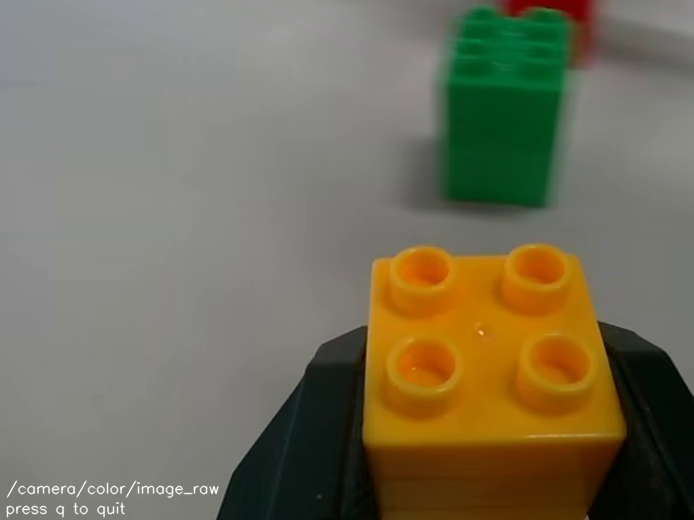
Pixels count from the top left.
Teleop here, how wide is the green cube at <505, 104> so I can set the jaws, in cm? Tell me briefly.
2.8 cm, roughly.

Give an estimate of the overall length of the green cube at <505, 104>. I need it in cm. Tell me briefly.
around 4.8 cm

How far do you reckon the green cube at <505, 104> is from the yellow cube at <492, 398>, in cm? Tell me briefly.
Just about 9.0 cm.

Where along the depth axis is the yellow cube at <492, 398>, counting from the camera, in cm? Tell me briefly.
Roughly 7.0 cm from the viewpoint.

